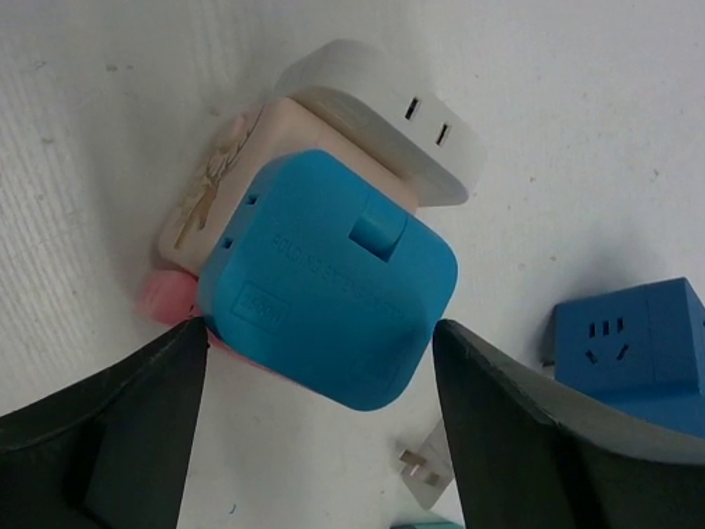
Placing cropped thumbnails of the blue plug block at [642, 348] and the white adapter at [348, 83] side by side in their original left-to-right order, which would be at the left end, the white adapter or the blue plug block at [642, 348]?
the white adapter
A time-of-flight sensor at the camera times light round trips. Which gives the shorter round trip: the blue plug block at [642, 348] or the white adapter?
the white adapter
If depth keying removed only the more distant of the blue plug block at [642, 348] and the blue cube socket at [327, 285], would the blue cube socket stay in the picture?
yes
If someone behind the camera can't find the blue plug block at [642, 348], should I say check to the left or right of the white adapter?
right
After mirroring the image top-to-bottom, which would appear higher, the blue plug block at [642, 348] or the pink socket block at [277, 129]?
the blue plug block
